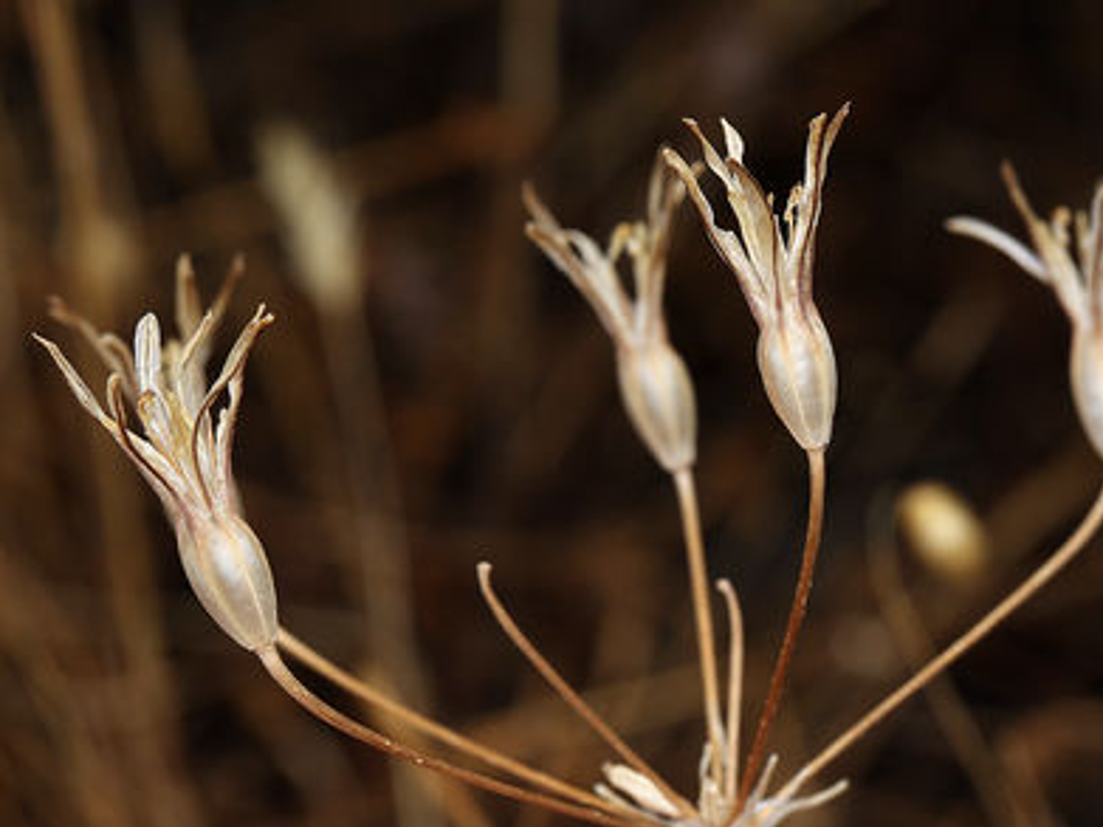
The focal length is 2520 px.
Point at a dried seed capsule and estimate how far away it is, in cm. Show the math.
Location: (777, 275)
Edge pixels: (726, 122), (813, 450)
Size in the image = √((813 − 726)² + (450 − 122)²) = 339 px
Actual size ≈ 2.1 cm
Depth = focal length × actual size / size in the image = 2520 × 2.1 / 339 = 15.6 cm
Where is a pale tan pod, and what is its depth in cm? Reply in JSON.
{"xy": [799, 376], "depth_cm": 15.4}
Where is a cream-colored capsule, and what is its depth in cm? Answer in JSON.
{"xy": [658, 402], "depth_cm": 17.9}
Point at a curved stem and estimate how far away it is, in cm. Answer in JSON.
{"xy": [444, 766], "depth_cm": 14.7}
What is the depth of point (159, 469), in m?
0.15
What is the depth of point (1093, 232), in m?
0.17
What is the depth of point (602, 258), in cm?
17.7
